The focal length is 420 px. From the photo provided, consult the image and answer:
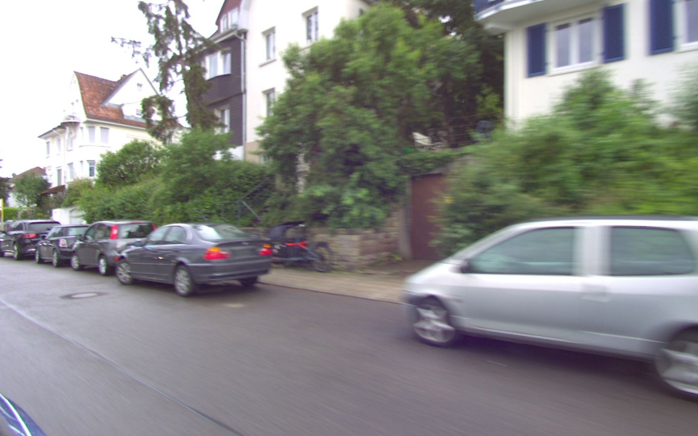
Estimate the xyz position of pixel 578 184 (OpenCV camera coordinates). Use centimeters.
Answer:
(426, -62, 770)

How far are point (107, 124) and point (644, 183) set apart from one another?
141 ft

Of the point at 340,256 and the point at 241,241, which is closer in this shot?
the point at 241,241

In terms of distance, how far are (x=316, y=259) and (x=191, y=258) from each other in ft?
12.0

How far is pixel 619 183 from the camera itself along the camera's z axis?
7246mm

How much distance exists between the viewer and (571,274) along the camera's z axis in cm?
374

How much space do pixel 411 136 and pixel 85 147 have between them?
35.5 meters

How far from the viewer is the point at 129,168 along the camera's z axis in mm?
23650

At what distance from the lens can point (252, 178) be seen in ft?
55.9

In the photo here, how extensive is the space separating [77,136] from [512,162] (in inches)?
1707

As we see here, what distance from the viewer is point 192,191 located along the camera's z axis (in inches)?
601

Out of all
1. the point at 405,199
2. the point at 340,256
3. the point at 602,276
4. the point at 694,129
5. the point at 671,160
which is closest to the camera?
the point at 602,276

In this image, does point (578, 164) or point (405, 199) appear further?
point (405, 199)

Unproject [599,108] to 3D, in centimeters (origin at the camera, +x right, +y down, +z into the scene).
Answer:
(513, -218, 850)

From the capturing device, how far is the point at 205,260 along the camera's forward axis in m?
7.65

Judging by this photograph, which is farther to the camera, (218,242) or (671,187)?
(218,242)

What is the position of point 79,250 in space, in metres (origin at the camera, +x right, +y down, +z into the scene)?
(-8.16, 0.96, 12.59)

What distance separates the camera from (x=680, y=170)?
6974mm

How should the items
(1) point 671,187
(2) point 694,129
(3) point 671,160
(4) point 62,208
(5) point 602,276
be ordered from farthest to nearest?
(4) point 62,208, (2) point 694,129, (3) point 671,160, (1) point 671,187, (5) point 602,276

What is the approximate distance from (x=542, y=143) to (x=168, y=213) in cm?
1353

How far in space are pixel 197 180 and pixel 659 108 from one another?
14.8m

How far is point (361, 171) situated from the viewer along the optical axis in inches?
420

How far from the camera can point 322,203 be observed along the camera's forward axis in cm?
1127
